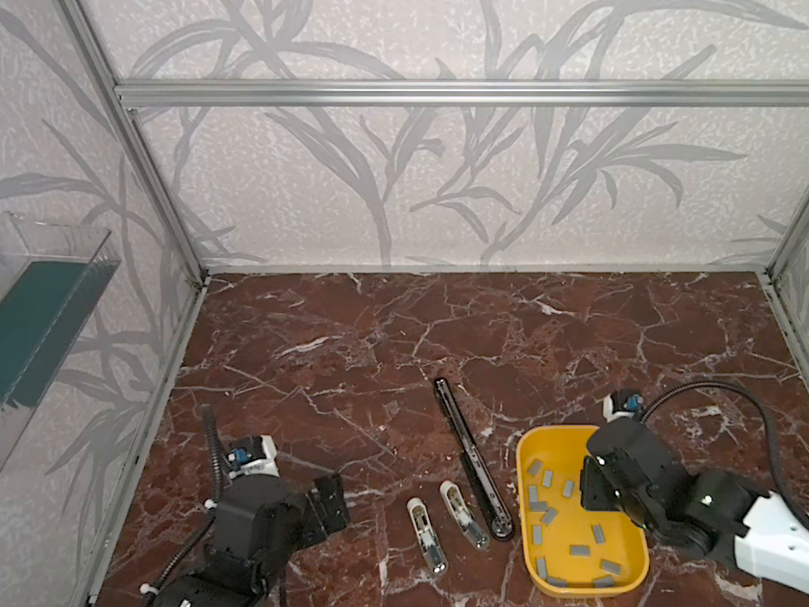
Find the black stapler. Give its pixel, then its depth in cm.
(482, 483), 91.7 cm
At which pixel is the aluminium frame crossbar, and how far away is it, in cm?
(792, 93), 97.0 cm
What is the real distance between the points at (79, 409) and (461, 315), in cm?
64.3
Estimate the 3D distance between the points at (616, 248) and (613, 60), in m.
0.404
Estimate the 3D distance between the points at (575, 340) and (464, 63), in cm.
51.9
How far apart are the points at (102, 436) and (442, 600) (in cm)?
59.7
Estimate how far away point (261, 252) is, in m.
1.249
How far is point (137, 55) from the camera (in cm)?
93.3
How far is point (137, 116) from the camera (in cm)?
99.3
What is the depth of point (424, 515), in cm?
86.3
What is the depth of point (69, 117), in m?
0.887
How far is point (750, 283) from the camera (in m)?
1.230
